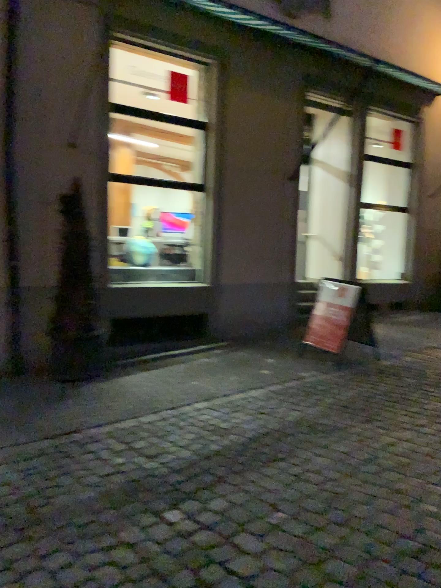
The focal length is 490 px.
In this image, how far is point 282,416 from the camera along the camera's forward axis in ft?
13.7

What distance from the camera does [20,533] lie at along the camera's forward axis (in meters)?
2.53

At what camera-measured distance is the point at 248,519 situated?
8.46 feet

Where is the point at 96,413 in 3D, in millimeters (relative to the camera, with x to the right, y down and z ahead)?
(-1095, 1120, 4340)

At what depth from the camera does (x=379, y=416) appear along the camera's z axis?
4082mm

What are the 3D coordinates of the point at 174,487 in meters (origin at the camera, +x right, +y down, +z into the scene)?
(-0.28, 1.22, 2.98)

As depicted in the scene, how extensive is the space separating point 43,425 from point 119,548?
79.5 inches

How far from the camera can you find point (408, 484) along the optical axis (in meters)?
2.86

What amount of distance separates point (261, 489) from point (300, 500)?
0.86ft

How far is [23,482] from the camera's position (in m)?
3.12

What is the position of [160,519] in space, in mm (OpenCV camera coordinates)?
(-316, 1243, 2619)

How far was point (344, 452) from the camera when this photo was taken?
3.36 m

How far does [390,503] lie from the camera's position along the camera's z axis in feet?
8.72

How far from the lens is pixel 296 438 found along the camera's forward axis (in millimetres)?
3660
